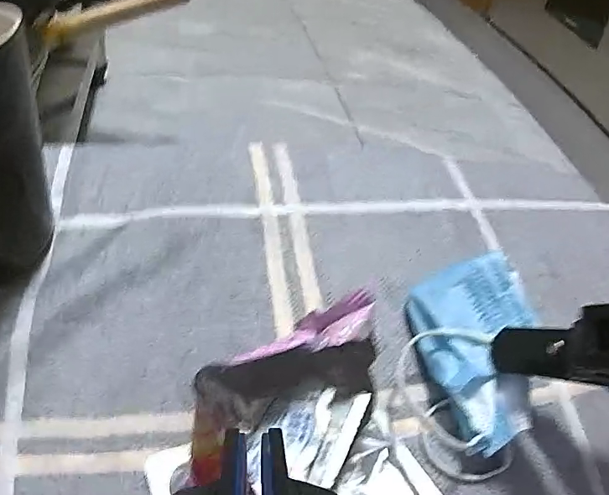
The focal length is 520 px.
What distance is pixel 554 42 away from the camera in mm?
898

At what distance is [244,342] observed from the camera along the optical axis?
209 millimetres

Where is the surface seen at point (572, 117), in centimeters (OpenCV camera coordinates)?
(51.3, -26.4, 87.4)

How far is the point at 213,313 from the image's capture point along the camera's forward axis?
21.6cm

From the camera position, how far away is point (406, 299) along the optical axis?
24.2 centimetres

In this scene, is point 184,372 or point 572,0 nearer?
point 184,372

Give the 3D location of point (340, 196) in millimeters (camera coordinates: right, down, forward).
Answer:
(21, -29, 288)

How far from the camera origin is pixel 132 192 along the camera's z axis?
0.260 metres

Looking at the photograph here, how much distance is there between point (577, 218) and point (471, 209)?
0.293ft

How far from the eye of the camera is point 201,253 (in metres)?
0.239

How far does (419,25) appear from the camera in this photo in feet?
4.247

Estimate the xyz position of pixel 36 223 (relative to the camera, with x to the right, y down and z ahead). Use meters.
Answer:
(-0.119, -0.014, 0.209)

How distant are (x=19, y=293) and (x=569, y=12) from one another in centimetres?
102.9

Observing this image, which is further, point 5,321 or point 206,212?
point 206,212

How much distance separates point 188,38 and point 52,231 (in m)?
0.872

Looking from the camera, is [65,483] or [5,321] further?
[5,321]

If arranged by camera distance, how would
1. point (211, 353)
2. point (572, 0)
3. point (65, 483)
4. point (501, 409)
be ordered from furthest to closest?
point (572, 0)
point (211, 353)
point (501, 409)
point (65, 483)

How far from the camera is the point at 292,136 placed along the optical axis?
75.4 cm

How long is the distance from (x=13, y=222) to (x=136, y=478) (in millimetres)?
119

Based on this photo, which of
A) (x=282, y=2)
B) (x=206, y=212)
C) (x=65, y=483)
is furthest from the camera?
(x=282, y=2)

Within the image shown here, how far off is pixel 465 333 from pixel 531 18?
40.30 inches

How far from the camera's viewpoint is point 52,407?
16.8 cm

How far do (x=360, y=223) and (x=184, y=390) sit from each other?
135 mm
